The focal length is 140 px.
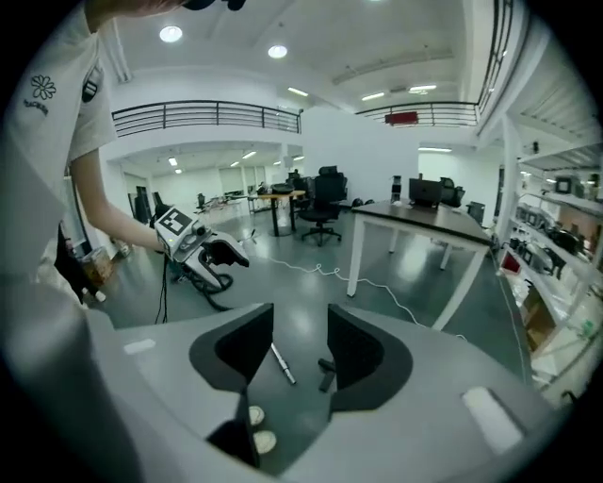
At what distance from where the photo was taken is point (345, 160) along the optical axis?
368.4 cm

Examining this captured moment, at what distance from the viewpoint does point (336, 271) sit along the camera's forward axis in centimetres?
142.9

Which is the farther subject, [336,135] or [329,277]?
[336,135]

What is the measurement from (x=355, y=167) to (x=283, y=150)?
8.391ft

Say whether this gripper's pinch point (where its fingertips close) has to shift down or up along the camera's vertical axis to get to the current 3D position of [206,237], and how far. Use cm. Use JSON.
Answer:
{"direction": "up", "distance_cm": 5.4}

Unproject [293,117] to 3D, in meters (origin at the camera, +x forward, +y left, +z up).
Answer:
(4.424, 0.311, 4.505)

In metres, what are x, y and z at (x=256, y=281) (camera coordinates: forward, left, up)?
(1.335, 0.442, -0.433)

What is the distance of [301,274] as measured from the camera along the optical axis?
1414 mm

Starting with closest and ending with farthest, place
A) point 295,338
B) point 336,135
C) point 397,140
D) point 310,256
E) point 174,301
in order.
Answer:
1. point 295,338
2. point 174,301
3. point 310,256
4. point 397,140
5. point 336,135

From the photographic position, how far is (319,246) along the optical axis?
6.484ft

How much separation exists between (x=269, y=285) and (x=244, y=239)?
1400 mm

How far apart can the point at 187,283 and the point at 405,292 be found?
215.7 centimetres

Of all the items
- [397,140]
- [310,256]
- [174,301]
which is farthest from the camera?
[397,140]

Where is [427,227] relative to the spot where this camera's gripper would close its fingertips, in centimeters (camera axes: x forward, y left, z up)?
(45.2, -61.3, 10.0)

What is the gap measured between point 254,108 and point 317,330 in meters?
5.698

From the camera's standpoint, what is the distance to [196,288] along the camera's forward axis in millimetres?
1208

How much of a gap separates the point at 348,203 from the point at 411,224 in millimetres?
3670

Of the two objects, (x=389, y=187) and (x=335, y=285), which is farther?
(x=389, y=187)

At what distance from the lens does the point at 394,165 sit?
281.6cm

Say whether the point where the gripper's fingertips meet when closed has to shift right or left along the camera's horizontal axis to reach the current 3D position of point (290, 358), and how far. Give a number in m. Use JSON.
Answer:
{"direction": "left", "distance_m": 0.056}

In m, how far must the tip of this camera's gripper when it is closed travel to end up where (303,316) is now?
0.987

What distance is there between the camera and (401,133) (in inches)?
95.57

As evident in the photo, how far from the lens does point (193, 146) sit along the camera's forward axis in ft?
10.008

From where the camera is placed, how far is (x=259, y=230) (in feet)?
9.119

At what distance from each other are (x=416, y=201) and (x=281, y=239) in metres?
1.898

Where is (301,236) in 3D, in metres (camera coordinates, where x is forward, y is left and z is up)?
(2.197, -0.003, 0.020)

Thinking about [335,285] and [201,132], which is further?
[201,132]
